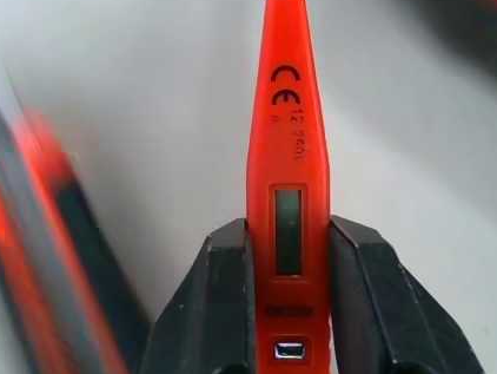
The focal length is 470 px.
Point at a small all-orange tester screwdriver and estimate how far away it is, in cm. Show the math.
Location: (283, 138)
Endpoints: (246, 197), (329, 196)
Apparent size = sqrt((329 - 246)^2 + (197 - 196)^2) = 83 px
Real size ≈ 1.6 cm
Distance from the camera = focal length * real size / apparent size = 470 * 1.6 / 83 = 9.1 cm
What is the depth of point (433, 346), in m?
0.062
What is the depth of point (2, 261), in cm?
12.5
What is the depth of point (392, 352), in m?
0.061
